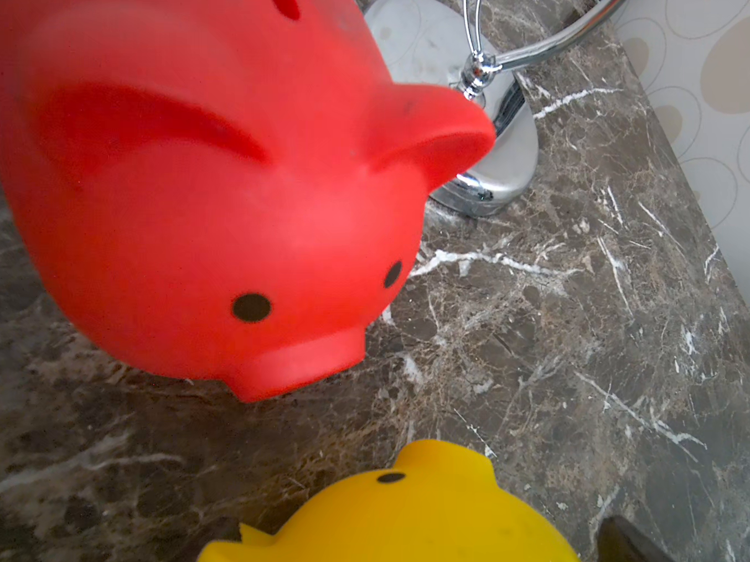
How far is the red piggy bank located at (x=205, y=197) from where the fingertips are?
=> 86 millimeters
